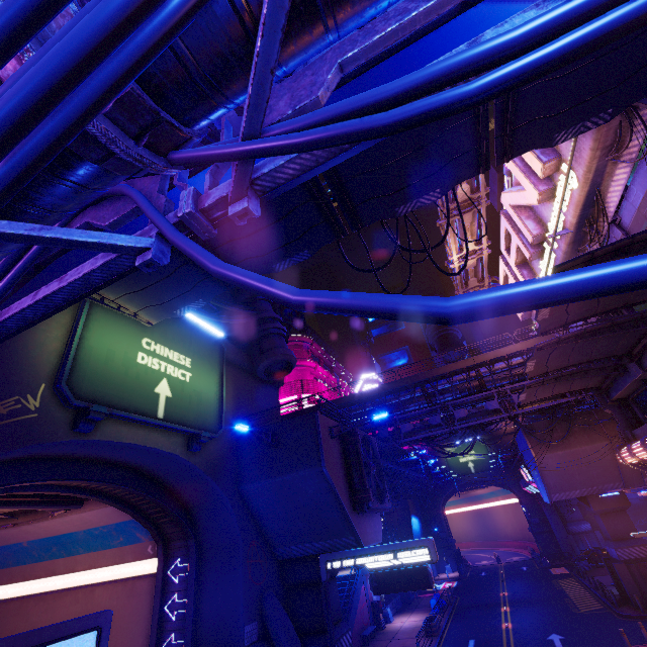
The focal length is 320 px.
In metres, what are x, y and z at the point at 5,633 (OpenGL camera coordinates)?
(-17.64, -17.20, -17.95)

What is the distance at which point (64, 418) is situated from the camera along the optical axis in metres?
10.5

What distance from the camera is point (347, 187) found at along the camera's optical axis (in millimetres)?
8727

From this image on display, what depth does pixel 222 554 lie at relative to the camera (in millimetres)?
15789

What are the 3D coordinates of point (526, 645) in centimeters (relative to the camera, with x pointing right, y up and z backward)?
(1363, -2165, -2175)

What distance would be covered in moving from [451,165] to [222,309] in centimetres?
1615

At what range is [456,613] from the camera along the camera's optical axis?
102 ft

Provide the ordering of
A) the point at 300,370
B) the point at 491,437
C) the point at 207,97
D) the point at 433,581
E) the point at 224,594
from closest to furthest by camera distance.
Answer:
the point at 207,97
the point at 433,581
the point at 224,594
the point at 300,370
the point at 491,437

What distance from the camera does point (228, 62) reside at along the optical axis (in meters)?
2.30

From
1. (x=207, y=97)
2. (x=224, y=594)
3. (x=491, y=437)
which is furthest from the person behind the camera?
(x=491, y=437)

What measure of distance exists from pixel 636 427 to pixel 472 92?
22171mm

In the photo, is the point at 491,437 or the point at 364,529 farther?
the point at 491,437

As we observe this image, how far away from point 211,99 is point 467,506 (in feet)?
320

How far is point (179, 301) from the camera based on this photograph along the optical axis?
11.5 m

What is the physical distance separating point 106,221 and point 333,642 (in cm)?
1758

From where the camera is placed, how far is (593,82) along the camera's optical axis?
739 centimetres

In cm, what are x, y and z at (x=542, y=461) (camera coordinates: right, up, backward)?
(1896, -1196, -2803)

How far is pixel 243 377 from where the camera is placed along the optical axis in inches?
811

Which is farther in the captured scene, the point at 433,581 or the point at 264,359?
the point at 264,359

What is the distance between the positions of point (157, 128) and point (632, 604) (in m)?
40.6

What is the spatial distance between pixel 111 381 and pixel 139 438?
2.59m

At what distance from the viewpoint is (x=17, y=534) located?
1814 cm

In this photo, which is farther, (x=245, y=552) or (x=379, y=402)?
(x=379, y=402)
